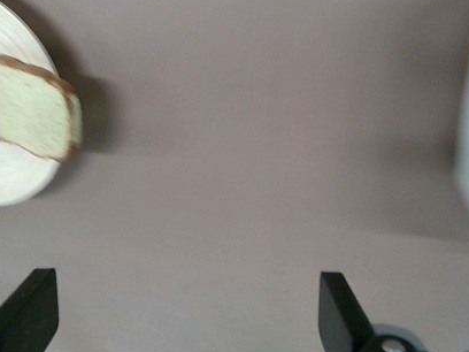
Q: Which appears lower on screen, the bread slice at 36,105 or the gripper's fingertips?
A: the gripper's fingertips
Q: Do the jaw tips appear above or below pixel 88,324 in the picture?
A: above
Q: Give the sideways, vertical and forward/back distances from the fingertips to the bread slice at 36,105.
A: 8.2 inches left; 1.3 inches up; 15.0 inches forward
